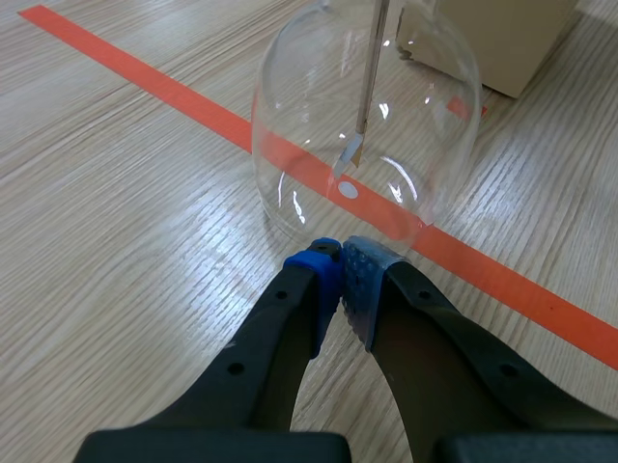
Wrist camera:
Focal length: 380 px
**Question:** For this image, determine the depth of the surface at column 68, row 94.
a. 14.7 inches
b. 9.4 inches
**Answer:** b.

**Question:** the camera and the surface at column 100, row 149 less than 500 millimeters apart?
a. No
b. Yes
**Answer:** b.

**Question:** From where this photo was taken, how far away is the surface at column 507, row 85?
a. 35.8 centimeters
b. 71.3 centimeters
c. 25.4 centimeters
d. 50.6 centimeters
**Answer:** c.

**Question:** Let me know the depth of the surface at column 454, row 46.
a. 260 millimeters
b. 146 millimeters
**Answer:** a.

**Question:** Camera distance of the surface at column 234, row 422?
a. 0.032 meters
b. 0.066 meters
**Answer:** b.

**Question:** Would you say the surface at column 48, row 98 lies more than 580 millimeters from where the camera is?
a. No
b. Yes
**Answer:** a.

